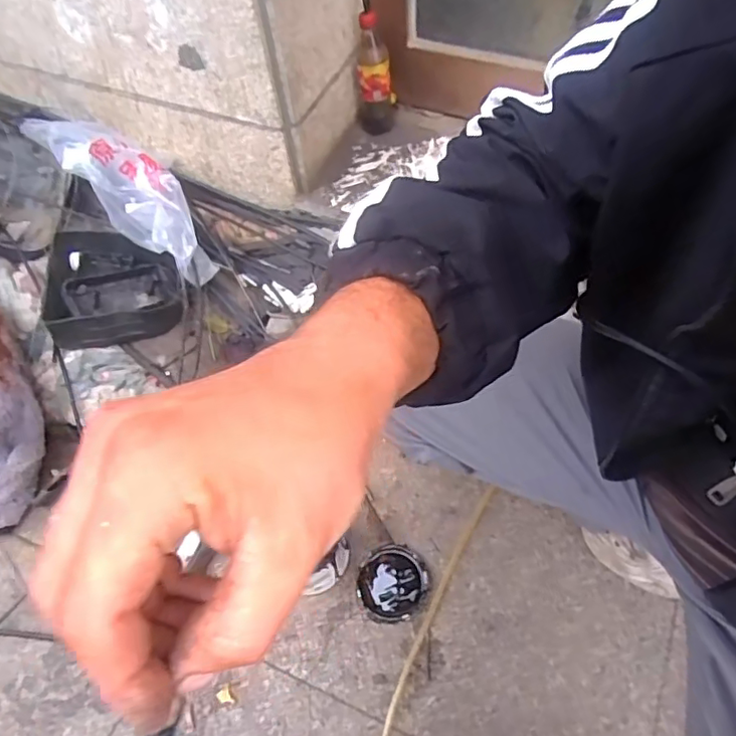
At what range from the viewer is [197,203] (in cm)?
108.8

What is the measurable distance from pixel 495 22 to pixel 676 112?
93.2 centimetres

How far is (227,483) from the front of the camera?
0.579 ft

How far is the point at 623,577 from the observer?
0.766 metres

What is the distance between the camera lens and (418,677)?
733 mm

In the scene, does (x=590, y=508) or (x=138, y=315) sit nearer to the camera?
(x=590, y=508)

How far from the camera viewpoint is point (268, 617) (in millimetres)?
183

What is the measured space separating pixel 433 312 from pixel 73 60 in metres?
1.081

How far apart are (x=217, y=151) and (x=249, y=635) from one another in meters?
1.037

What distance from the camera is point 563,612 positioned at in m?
0.755

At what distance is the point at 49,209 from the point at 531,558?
1.021 meters

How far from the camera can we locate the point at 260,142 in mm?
1014

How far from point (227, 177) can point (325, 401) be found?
3.324 feet

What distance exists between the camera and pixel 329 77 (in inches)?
40.21

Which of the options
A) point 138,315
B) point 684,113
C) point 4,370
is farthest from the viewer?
point 138,315

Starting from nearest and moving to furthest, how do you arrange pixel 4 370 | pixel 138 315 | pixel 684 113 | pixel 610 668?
pixel 684 113 < pixel 610 668 < pixel 4 370 < pixel 138 315

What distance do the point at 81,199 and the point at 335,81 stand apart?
1.707 ft

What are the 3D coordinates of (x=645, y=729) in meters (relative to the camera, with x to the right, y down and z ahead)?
(0.327, 0.426, 0.681)

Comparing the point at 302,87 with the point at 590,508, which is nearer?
the point at 590,508

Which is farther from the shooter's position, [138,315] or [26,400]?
[138,315]

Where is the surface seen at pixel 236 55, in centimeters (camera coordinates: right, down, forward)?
(-19.8, -47.5, 89.2)

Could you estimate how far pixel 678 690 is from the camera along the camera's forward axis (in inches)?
27.34

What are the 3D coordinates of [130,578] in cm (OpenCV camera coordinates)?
(-6.6, 5.8, 16.5)
